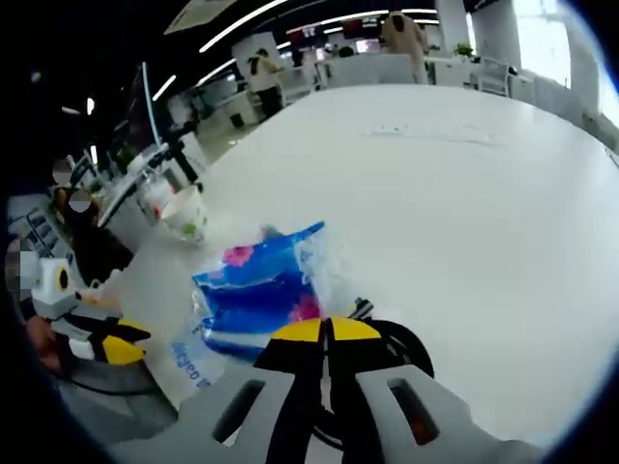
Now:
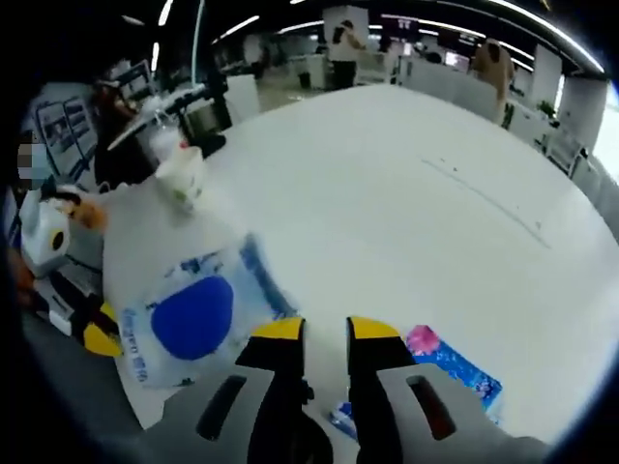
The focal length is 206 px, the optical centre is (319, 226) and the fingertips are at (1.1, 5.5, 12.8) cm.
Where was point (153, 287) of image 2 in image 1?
[191, 313]
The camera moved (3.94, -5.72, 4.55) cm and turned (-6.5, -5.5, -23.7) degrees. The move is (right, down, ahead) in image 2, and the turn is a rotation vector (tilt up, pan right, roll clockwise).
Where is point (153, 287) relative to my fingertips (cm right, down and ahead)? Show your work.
Same point in image 1: (191, 313)
Lens distortion: too large to triangulate
Estimated depth ≈ 18.5 cm
Right of the camera ≈ -20.7 cm
Down from the camera ≈ 7.6 cm
Offset = (right, down, depth) − fingertips = (-20.7, 7.6, 18.5) − (1.1, 5.5, 12.8) = (-21.8, 2.1, 5.7) cm
Between the fingers? no
